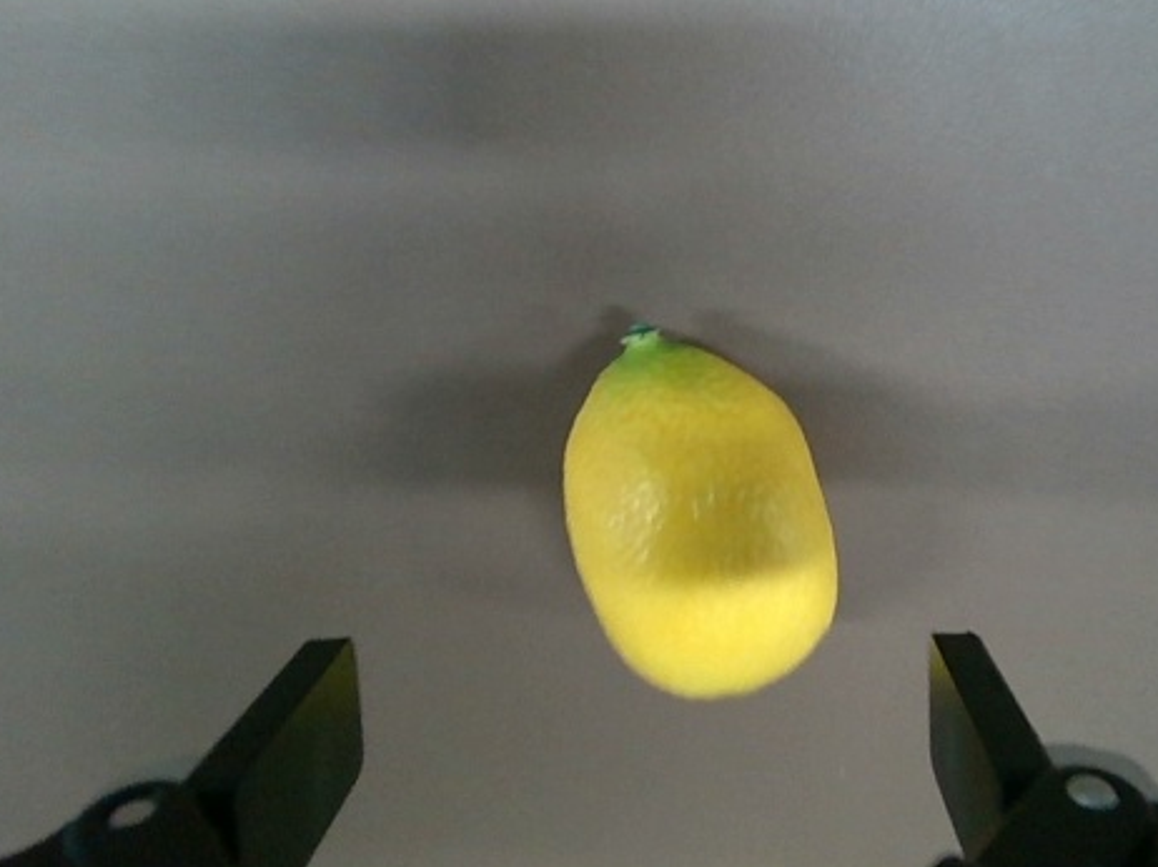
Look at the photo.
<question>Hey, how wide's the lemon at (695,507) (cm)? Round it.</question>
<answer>6 cm wide.</answer>
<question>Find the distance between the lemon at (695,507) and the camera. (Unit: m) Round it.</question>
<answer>Close to 0.20 m.</answer>
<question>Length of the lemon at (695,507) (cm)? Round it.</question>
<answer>My estimate is 9 cm.</answer>
